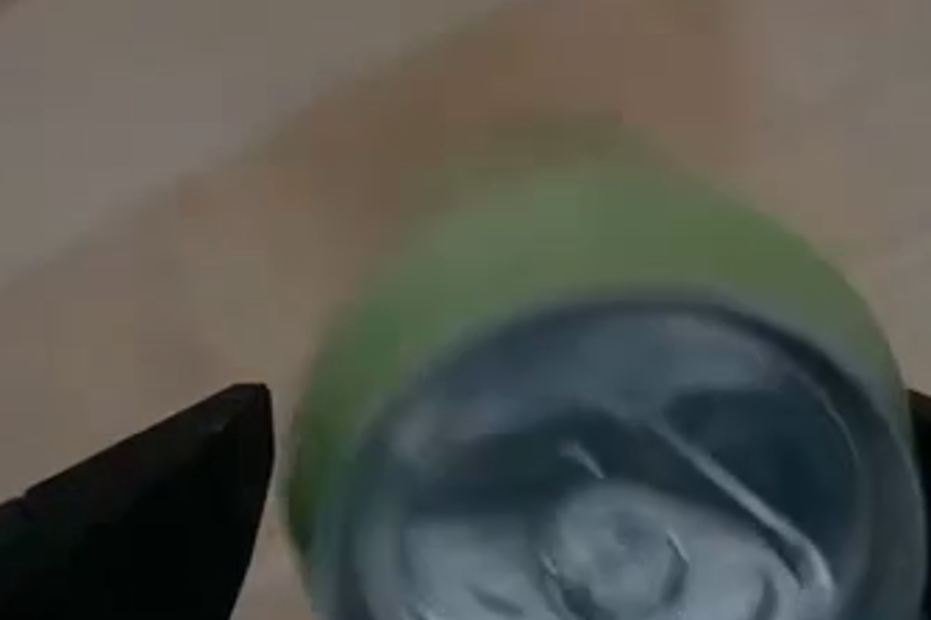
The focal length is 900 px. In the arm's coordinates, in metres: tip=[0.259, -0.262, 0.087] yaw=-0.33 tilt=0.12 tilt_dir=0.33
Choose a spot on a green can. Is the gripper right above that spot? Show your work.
Green can: pixel (604, 493)
Where the gripper would land: (578, 432)
Offset right in the image: about -0.001 m
Offset up in the image: about 0.003 m
Image right, in the arm's axes = (cos(yaw), sin(yaw)) = (cos(-0.33), sin(-0.33)) = (0.946, -0.324)
Image up, in the arm's axes = (-sin(yaw), cos(yaw)) = (0.324, 0.946)
Move = offset right * image right + offset up * image up = -0.001 * (0.946, -0.324) + 0.003 * (0.324, 0.946) = (0.000, 0.003) m
Target = tip + move = (0.259, -0.262) + (0.000, 0.003) = (0.259, -0.259) m
Distance to move = sqrt(0.000^2 + 0.003^2) = 0.003 m
Lined up (within 0.02 m)? 0.003 < 0.02, so yes
